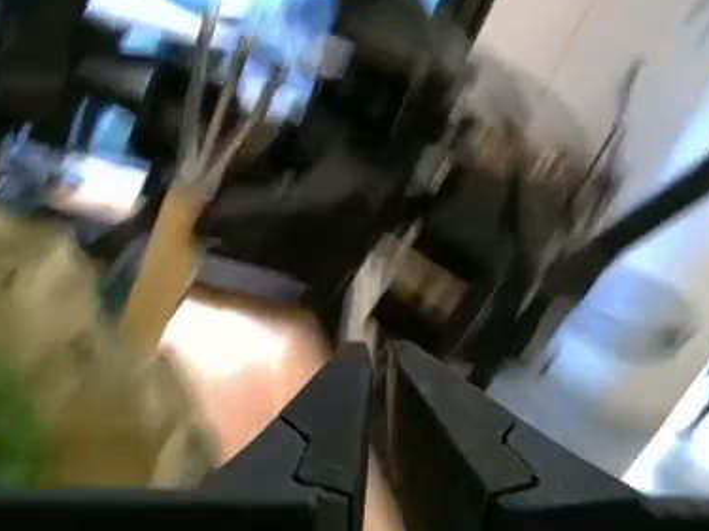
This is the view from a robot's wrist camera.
What's the distance from my viewpoint to the point at (702, 33), in metres? No need to be exact. 3.0
What's the distance from my viewpoint to the point at (55, 68), in metres? No need to be exact. 0.5
What's the distance from my viewpoint to the point at (590, 452), in metres? No need to be exact. 2.9
What's the distance from my viewpoint to the point at (581, 97), in metres? No need to be exact. 3.1
What's the distance from my viewpoint to the point at (651, 435), in metres? No need to be exact. 3.4
What's the distance from my viewpoint to the point at (220, 318), in metres? No need to be exact. 0.6
What distance is there between the point at (220, 318) and the point at (581, 97), in metres? No need to be exact. 3.0
